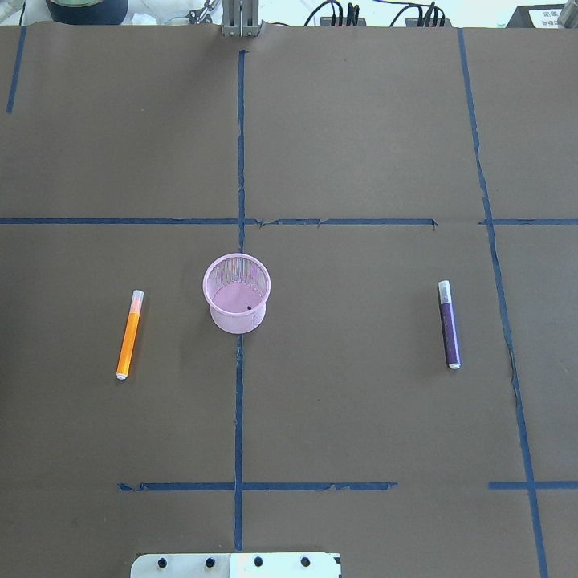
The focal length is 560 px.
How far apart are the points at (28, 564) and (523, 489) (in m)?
0.660
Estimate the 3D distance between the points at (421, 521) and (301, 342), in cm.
28.7
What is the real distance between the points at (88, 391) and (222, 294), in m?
0.238
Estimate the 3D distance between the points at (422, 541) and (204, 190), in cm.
60.5
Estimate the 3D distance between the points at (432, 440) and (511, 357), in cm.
17.3
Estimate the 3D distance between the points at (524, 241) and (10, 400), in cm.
81.4
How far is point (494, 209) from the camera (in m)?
0.906
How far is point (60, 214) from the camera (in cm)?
89.8
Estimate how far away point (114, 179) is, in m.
0.927
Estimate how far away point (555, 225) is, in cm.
89.9
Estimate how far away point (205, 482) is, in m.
0.759
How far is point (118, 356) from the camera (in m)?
0.814
